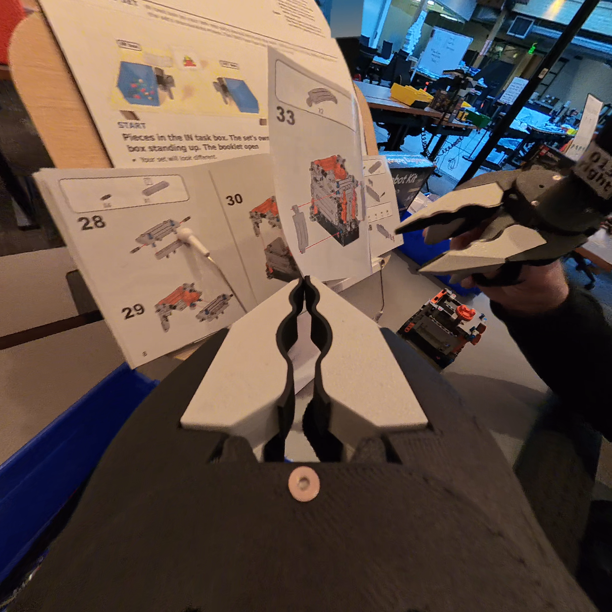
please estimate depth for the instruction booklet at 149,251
Relative to the camera, the instruction booklet at 149,251 sits at a depth of 6.9 in.
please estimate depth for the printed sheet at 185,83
Relative to the camera, the printed sheet at 185,83 sits at a depth of 7.4 in.
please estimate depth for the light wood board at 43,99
Relative to the camera, the light wood board at 43,99 sits at a depth of 5.6 in.
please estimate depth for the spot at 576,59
Relative to the camera, the spot at 576,59 sits at a depth of 179.4 in.
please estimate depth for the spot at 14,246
Relative to the camera, the spot at 14,246 sits at a depth of 48.5 in.
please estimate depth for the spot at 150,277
Relative to the camera, the spot at 150,277 sits at a depth of 6.9 in.
